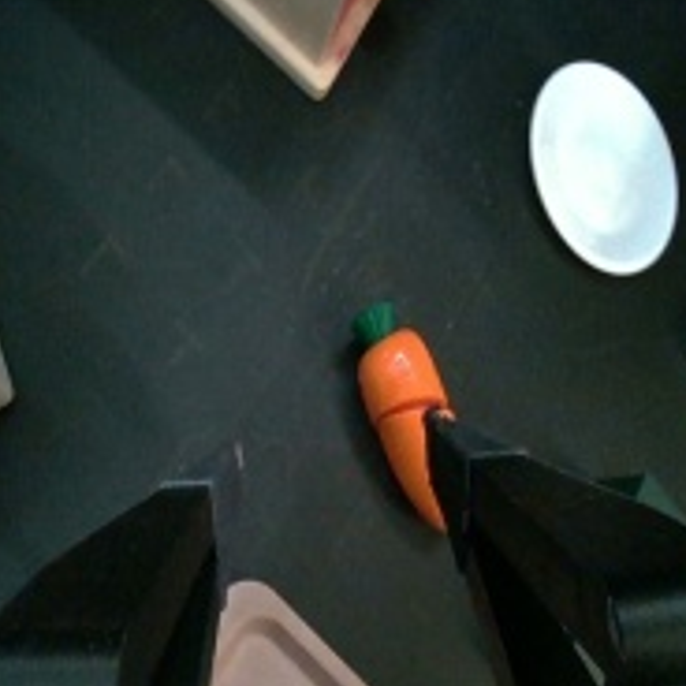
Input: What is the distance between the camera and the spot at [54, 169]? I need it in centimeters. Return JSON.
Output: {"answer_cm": 26.2}
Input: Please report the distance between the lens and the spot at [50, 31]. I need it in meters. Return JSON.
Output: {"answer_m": 0.271}
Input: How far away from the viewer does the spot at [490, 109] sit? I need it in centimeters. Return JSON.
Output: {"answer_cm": 32.7}
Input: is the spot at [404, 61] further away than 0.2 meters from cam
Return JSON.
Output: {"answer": true}
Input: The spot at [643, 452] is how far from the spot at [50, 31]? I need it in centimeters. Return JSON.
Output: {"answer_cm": 34.7}
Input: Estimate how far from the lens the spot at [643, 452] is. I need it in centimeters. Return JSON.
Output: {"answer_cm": 32.8}
